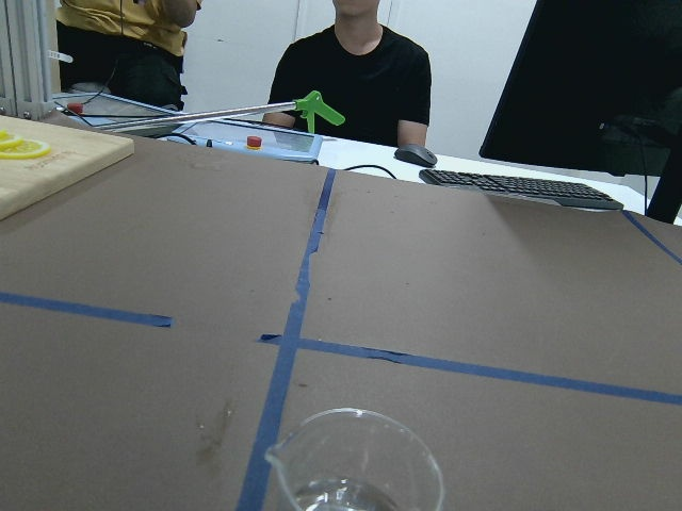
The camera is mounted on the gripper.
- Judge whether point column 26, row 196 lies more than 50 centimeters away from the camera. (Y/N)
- N.
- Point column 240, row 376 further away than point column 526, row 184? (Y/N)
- N.
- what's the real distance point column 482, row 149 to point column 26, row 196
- 56.4 centimeters.
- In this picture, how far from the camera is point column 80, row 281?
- 32.2 centimeters.
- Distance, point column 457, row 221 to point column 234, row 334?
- 33.0 centimeters.
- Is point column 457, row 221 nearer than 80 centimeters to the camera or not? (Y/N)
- Y.
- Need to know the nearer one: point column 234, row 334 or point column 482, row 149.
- Point column 234, row 334.
